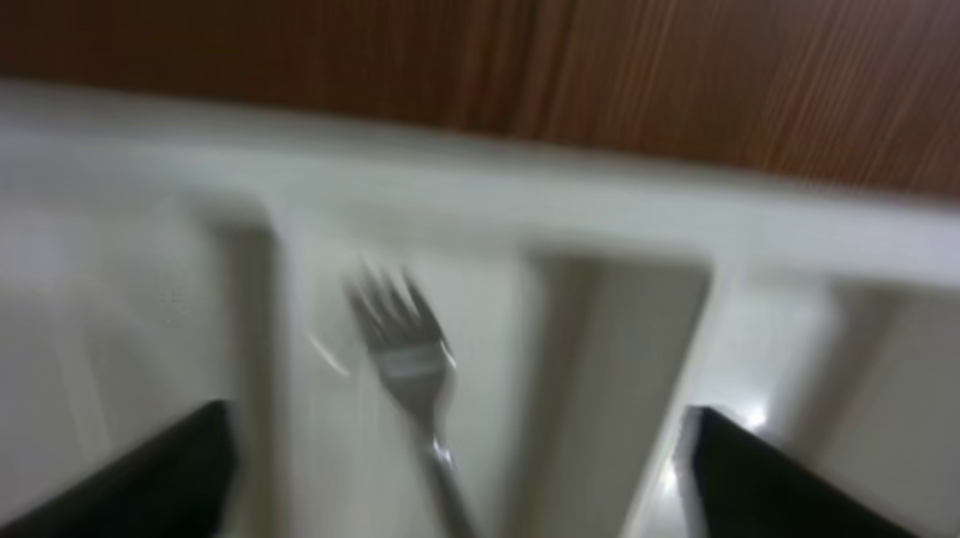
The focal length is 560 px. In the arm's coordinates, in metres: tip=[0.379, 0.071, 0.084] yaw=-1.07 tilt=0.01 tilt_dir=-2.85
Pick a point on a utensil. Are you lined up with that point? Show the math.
Utensil: pixel (398, 324)
Where the gripper would land: (458, 213)
Offset right in the image ≈ -0.021 m
Offset up in the image ≈ -0.043 m
Image right, in the arm's axes = (cos(yaw), sin(yaw)) = (cos(-1.07), sin(-1.07)) = (0.480, -0.877)
Image up, in the arm's axes = (-sin(yaw), cos(yaw)) = (0.877, 0.480)
Move = offset right × image right + offset up × image up = -0.021 × (0.480, -0.877) + (-0.043) × (0.877, 0.480) = (-0.048, -0.002) m
Target = tip + move = (0.379, 0.071) + (-0.048, -0.002) = (0.331, 0.069) m
Distance to move = √((-0.048)² + (-0.002)²) = 0.048 m
Lined up (within 0.02 m)? 0.048 ≥ 0.02, so no
